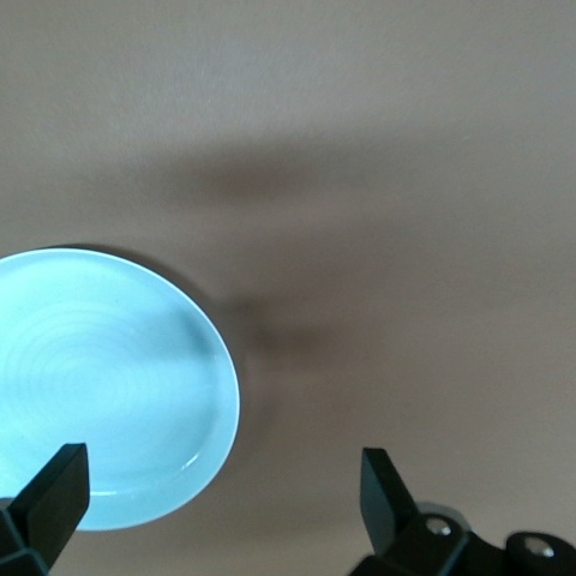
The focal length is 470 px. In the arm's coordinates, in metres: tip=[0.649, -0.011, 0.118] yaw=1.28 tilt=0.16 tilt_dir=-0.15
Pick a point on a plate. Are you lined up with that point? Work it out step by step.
Plate: at (55, 347)
Spot straight below the gripper: (234, 332)
Error right in the image ≈ -0.108 m
Error up in the image ≈ -0.006 m
Image right, in the arm's axes = (cos(yaw), sin(yaw)) = (cos(1.28), sin(1.28)) = (0.287, 0.958)
Image up, in the arm's axes = (-sin(yaw), cos(yaw)) = (-0.958, 0.287)
Move = error right × image right + error up × image up = -0.108 × (0.287, 0.958) + (-0.006) × (-0.958, 0.287) = (-0.025, -0.105) m
Goal = tip + move = (0.649, -0.011) + (-0.025, -0.105) = (0.624, -0.116) m
Distance to move = √((-0.025)² + (-0.105)²) = 0.108 m
Lined up (within 0.02 m)? 0.108 ≥ 0.02, so no
